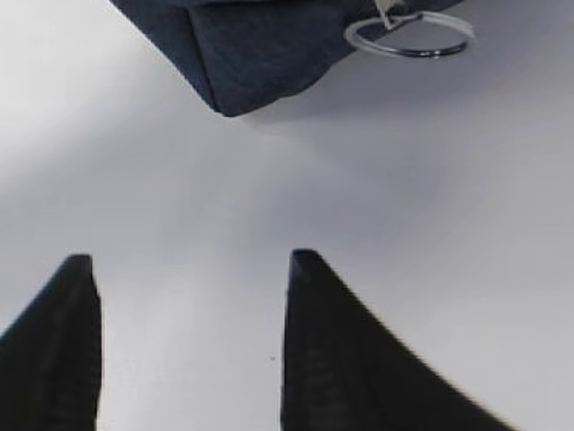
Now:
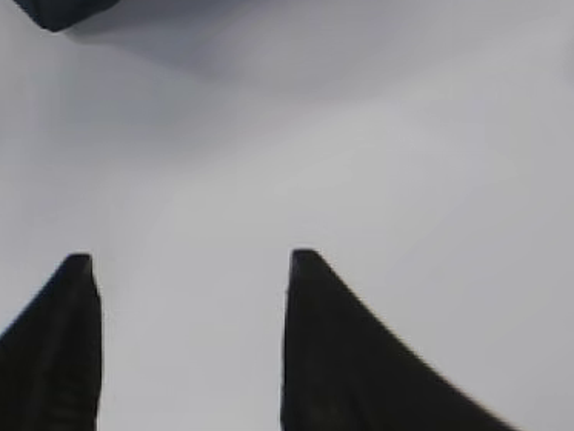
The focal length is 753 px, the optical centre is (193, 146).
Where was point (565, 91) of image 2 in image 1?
out of view
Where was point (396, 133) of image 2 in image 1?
out of view
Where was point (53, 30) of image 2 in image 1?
[228, 114]
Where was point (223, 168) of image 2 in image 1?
[438, 319]
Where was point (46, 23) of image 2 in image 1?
[221, 107]
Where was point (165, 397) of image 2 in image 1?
out of view
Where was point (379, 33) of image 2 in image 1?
out of view
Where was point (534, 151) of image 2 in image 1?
out of view
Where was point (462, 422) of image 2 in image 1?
on the gripper
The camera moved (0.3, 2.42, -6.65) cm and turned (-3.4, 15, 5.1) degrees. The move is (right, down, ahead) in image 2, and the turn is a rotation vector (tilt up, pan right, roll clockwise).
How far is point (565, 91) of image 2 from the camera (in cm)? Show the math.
In image 1: out of view, so can't triangulate
Estimated depth: about 29.0 cm
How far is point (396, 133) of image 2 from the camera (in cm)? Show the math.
In image 1: out of view, so can't triangulate
Estimated depth: about 29.7 cm
